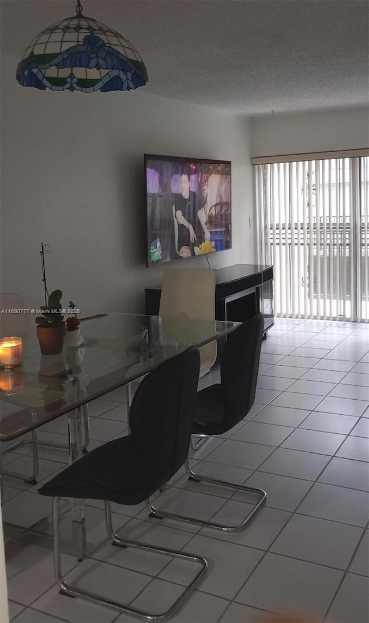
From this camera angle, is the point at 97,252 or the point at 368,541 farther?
the point at 97,252

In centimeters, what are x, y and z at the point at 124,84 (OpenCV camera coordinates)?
(-24, -91, 245)

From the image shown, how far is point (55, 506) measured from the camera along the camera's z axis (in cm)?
234

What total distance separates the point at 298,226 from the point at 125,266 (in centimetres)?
308

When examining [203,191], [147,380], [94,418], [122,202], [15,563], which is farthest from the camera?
[203,191]

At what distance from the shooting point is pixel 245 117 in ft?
24.0

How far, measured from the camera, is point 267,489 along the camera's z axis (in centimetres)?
310

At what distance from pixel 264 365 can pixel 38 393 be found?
11.3 feet

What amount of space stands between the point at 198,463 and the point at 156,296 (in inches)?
80.9

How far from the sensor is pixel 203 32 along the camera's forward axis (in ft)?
11.7

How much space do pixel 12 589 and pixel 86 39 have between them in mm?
2067

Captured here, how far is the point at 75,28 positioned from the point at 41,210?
2.10 metres

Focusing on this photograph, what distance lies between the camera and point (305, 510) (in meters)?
2.88

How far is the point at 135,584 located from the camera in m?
2.38

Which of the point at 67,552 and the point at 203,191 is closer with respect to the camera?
the point at 67,552

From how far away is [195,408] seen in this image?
3.08m

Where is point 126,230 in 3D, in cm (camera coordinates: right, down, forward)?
(-48, -68, 510)

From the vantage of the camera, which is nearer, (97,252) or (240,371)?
(240,371)

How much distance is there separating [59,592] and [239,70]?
3.79 meters

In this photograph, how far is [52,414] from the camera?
6.70 feet

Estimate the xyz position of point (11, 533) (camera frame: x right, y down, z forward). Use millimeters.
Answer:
(-787, 1007, 2777)

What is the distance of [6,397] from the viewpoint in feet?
7.34

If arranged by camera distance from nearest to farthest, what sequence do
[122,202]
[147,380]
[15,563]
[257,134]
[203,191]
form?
[147,380], [15,563], [122,202], [203,191], [257,134]
